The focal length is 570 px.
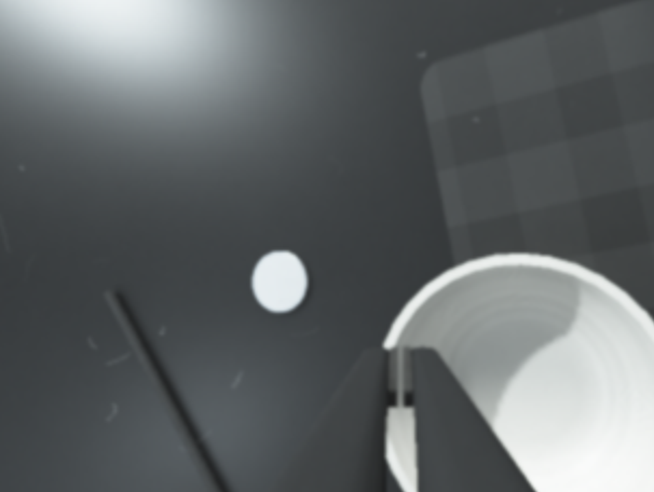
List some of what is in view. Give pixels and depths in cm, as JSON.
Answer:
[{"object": "coin", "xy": [281, 281], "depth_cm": 24.7}, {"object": "bowl", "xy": [557, 389], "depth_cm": 19.5}]

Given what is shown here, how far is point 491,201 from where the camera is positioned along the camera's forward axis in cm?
21.0

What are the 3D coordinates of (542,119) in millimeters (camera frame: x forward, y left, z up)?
(202, -81, 48)

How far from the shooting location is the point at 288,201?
0.25m

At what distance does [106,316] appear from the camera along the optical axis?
0.29 m

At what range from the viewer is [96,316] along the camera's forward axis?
0.956 feet

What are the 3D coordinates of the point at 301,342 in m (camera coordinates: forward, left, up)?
(0.245, 0.010, -0.040)

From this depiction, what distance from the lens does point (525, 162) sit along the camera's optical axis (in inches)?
8.07

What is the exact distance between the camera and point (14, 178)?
0.32m

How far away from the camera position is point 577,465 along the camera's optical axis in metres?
0.19

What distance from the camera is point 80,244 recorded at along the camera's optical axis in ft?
0.97
